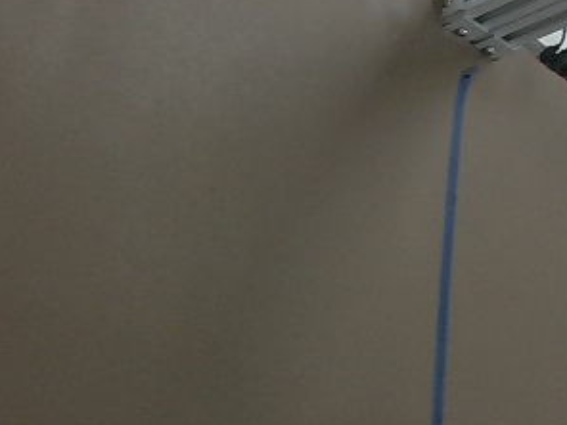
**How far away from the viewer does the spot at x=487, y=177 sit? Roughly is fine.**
66 cm or so.

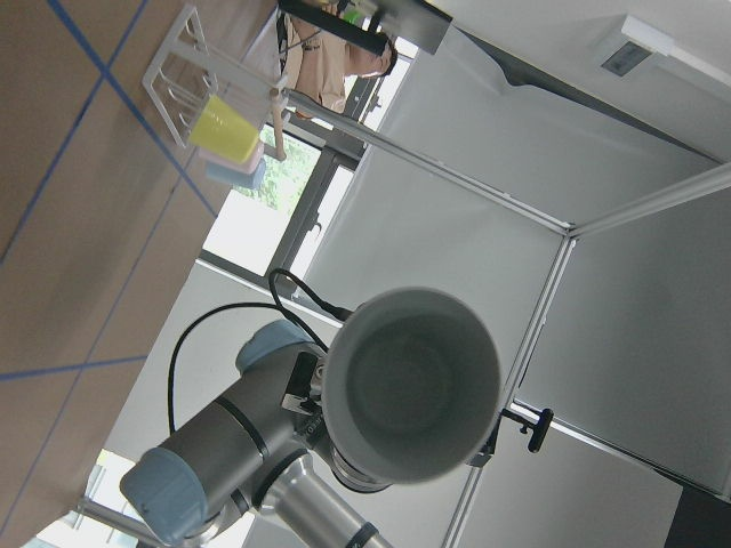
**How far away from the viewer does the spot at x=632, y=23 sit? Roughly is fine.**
237 cm or so.

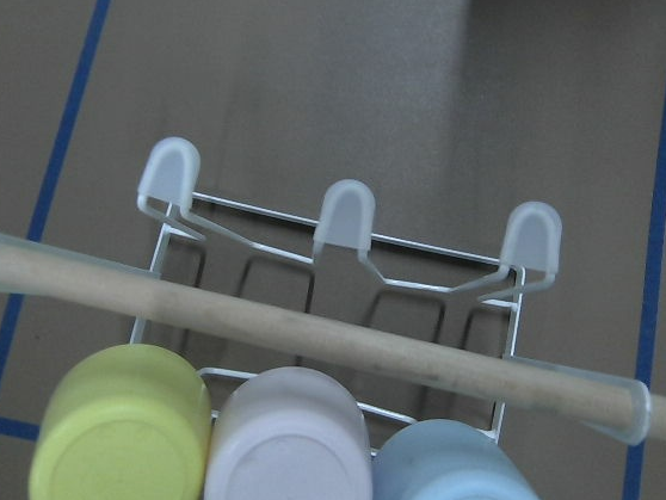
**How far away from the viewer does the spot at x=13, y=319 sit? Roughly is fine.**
36 cm or so.

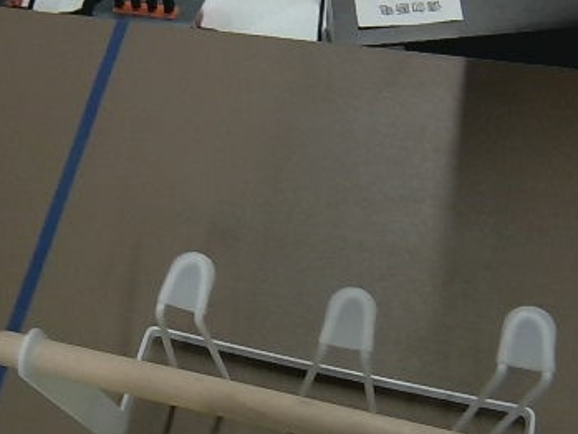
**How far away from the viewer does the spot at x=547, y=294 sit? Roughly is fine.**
47 cm or so.

